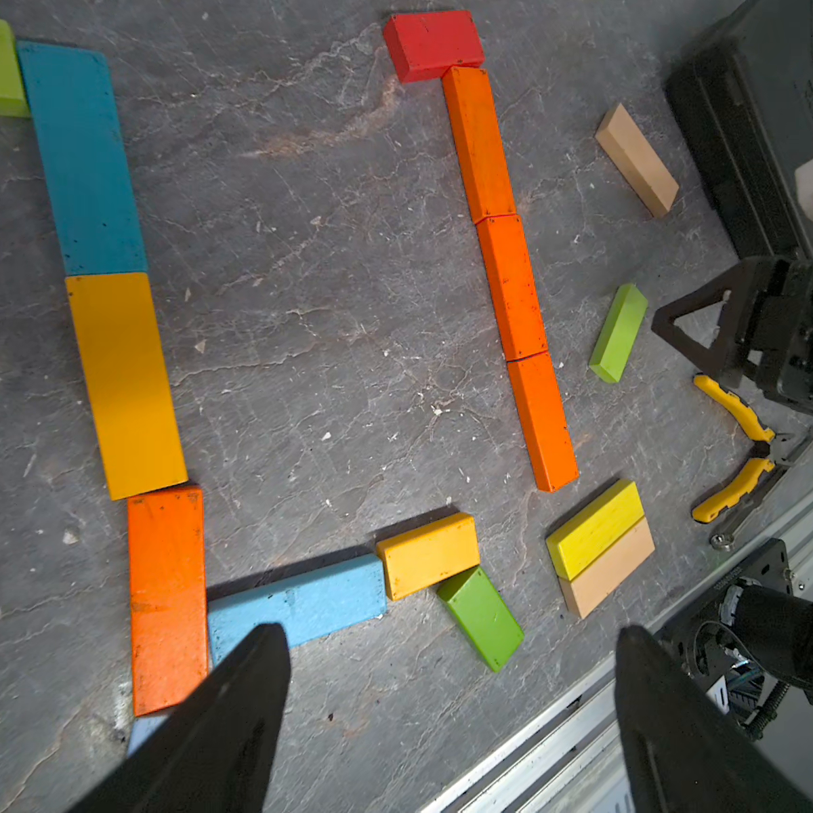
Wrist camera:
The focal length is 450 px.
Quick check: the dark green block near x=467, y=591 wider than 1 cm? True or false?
true
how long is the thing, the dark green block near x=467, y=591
about 6 cm
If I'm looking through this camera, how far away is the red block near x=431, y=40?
about 28 cm
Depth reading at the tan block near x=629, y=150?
about 37 cm
